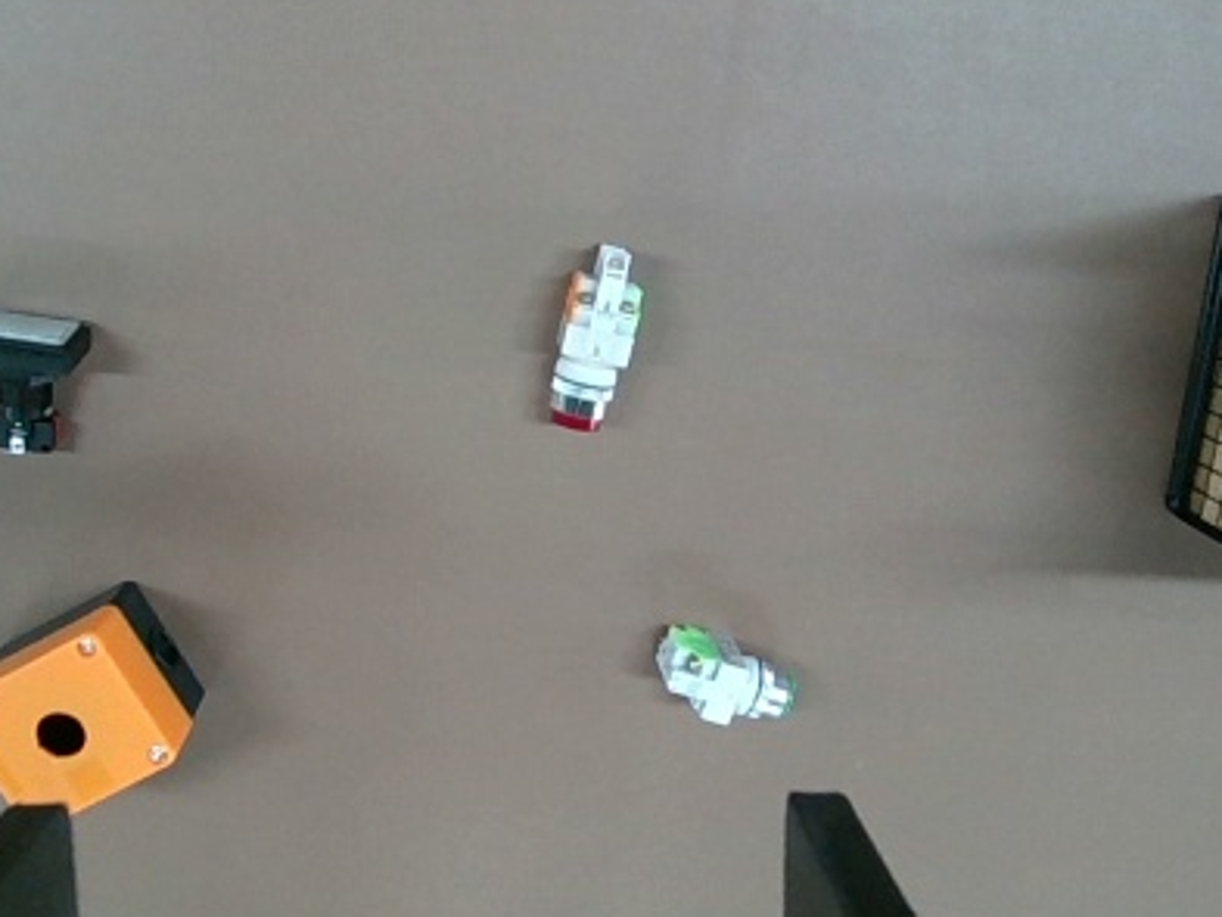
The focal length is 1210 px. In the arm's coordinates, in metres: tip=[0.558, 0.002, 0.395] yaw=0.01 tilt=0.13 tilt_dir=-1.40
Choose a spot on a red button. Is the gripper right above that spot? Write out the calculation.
Red button: pixel (589, 337)
Spot straight below the gripper: (471, 317)
Offset right in the picture ≈ 0.051 m
Offset up in the picture ≈ -0.004 m
Picture right, in the arm's axes = (cos(yaw), sin(yaw)) = (cos(0.01), sin(0.01)) = (1.000, 0.010)
Picture up, in the arm's axes = (-sin(yaw), cos(yaw)) = (-0.010, 1.000)
Move = offset right × picture right + offset up × picture up = 0.051 × (1.000, 0.010) + (-0.004) × (-0.010, 1.000) = (0.051, -0.003) m
New position = tip + move = (0.558, 0.002) + (0.051, -0.003) = (0.609, -0.001) m
Distance to move = √(0.051² + (-0.003)²) = 0.051 m
Lined up (within 0.02 m)? 0.051 ≥ 0.02, so no
